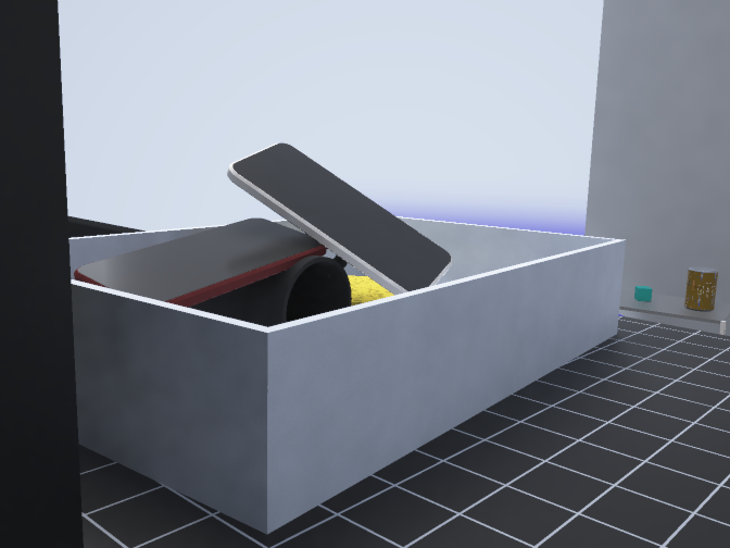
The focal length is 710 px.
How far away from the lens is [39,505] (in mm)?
215

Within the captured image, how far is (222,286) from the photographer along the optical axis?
399 millimetres

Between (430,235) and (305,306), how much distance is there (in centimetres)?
18.2

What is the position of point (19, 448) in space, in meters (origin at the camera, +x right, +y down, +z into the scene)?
(-0.099, 0.050, 0.206)

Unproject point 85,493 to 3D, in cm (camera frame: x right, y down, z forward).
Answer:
(-11.1, 8.7, 28.5)

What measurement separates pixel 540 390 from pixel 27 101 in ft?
1.033

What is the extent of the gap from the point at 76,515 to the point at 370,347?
0.401 feet

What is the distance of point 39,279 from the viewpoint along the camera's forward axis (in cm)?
20.8

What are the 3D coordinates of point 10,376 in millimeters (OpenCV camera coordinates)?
(-99, 29, 201)

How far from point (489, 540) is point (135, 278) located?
0.240 metres

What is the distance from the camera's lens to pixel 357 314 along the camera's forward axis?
11.10 inches

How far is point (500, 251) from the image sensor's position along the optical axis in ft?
1.970

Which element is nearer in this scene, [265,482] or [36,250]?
[36,250]

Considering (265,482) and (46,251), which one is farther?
(265,482)

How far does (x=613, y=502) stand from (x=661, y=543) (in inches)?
1.20

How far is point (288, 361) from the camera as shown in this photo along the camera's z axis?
25.3cm

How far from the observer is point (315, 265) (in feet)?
1.578

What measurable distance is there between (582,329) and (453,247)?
171mm

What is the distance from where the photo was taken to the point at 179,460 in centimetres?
28.4

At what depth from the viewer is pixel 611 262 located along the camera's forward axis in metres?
0.517
